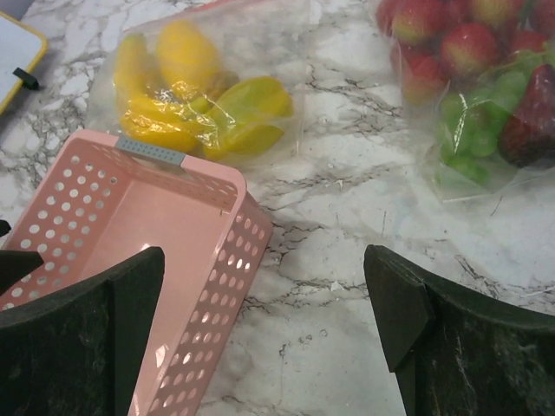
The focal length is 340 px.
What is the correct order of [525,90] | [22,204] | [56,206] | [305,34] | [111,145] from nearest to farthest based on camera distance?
[525,90], [111,145], [56,206], [305,34], [22,204]

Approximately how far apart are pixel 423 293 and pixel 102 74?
0.53 m

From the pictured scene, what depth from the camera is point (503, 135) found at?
215 mm

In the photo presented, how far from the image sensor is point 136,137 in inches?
12.72

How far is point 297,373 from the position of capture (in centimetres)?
26.0

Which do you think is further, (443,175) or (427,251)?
(427,251)

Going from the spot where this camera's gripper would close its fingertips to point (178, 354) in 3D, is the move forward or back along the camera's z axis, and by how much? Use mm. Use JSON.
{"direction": "forward", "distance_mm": 70}

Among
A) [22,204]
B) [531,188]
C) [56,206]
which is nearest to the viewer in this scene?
[531,188]

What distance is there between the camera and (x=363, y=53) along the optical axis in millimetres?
345

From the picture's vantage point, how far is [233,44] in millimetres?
415

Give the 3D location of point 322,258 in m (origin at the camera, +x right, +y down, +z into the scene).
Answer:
(0.036, 0.041, 0.285)

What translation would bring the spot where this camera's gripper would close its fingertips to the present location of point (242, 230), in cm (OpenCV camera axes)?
(-2.0, -0.3, 10.2)

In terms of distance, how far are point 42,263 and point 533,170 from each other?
1.304ft

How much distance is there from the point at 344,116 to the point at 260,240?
0.14 meters

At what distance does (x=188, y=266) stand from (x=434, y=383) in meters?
0.27

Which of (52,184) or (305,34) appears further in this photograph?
(305,34)

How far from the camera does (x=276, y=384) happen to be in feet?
0.86

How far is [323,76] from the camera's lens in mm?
352

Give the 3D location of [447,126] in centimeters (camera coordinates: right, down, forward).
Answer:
(11.4, -5.7, 23.0)

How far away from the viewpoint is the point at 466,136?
223mm

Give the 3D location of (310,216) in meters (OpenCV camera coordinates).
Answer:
(0.028, 0.006, 0.302)

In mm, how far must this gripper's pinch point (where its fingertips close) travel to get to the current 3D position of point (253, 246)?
130

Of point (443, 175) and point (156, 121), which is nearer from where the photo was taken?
point (443, 175)

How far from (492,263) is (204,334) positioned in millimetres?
214

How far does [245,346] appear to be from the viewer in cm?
28.1

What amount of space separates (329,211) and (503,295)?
14.1 cm

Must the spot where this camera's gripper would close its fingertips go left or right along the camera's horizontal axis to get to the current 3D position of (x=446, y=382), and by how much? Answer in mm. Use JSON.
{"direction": "right", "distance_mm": 47}
